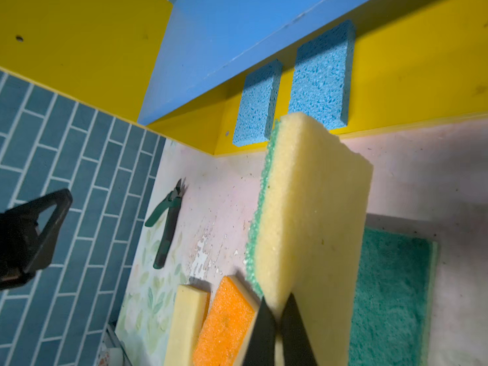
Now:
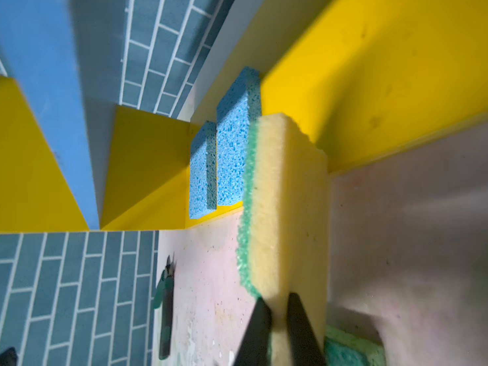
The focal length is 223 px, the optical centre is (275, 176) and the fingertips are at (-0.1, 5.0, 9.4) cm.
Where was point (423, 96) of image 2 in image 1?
out of view
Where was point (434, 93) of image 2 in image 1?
out of view
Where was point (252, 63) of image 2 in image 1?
[354, 20]
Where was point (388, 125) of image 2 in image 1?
out of view
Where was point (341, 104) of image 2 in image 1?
[447, 72]
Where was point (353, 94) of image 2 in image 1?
[461, 67]
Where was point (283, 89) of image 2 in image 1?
[384, 50]
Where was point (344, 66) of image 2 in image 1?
[458, 44]
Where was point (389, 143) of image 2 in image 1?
[486, 107]
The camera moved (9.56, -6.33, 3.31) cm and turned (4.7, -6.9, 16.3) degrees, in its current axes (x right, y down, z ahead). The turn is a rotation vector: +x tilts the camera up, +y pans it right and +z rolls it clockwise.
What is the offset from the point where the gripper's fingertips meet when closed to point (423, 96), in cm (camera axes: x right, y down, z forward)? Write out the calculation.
Match in image 1: out of view, so can't triangulate
Estimated depth ≈ 10.3 cm
Right of the camera ≈ 6.9 cm
Down from the camera ≈ -3.5 cm
From the fingertips = (right, down, depth) - fingertips = (6.9, -3.5, 10.3) - (-0.1, 5.0, 9.4) = (7.0, -8.5, 0.9) cm
Between the fingers? no
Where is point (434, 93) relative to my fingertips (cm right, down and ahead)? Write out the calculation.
Match in image 1: out of view, so can't triangulate
Estimated depth ≈ 10.0 cm
Right of the camera ≈ 7.1 cm
Down from the camera ≈ -3.5 cm
From the fingertips = (right, down, depth) - fingertips = (7.1, -3.5, 10.0) - (-0.1, 5.0, 9.4) = (7.2, -8.5, 0.6) cm
Between the fingers? no
